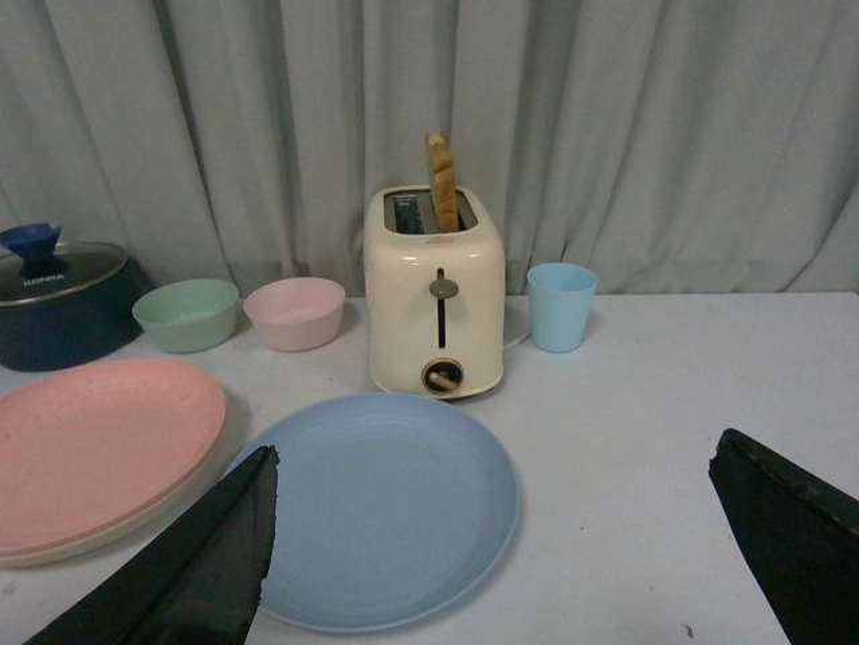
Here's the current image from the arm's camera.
In Hebrew reading order, which of the cream toaster or the blue cup would be read last?
Answer:
The cream toaster
From the camera's view, which side of the blue cup faces away from the cream toaster, left or right, so a sideways reach there won't hit the cream toaster?
Answer:
Right
If you counted objects on each side of the photo's vertical midline, which side's count, left or right, would include the pink plate at column 102, row 440?
Answer:
Left
